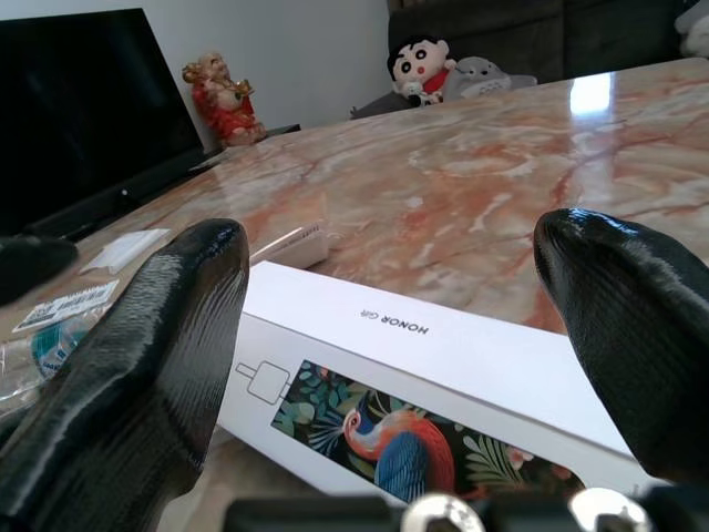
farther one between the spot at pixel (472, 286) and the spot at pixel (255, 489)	The spot at pixel (472, 286)
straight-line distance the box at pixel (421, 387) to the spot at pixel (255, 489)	0.097 m
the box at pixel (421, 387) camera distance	0.191 m
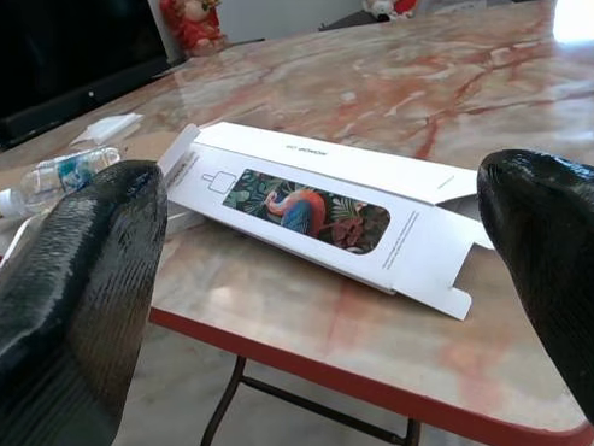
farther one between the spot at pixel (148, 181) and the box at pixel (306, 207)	The box at pixel (306, 207)
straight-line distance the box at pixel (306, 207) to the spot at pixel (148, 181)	0.244 m
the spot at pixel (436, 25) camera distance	0.854 m
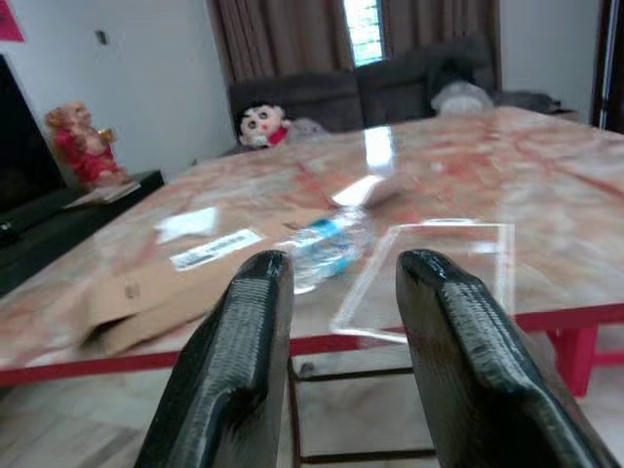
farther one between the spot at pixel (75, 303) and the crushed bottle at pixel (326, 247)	The spot at pixel (75, 303)
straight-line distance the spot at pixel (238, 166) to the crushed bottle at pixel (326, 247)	0.653 m
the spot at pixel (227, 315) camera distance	0.065 m
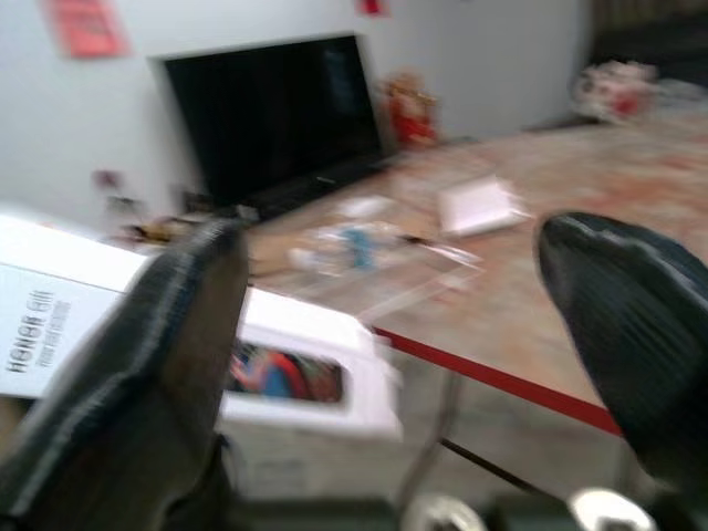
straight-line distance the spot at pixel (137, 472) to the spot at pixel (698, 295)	0.080 m
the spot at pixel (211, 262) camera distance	0.074 m
